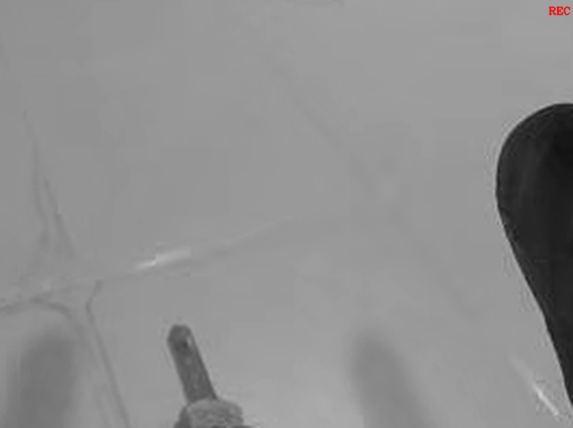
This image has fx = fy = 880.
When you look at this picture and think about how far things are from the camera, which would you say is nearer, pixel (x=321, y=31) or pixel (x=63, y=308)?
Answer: pixel (x=63, y=308)
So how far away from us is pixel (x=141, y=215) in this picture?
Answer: 9.8 inches
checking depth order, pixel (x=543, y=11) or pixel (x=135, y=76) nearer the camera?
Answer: pixel (x=135, y=76)
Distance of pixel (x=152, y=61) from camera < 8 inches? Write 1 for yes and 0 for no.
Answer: 0
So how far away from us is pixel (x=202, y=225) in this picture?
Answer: 9.9 inches
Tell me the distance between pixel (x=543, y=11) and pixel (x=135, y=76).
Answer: 8.9 inches
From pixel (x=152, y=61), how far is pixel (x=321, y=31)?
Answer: 3.4 inches
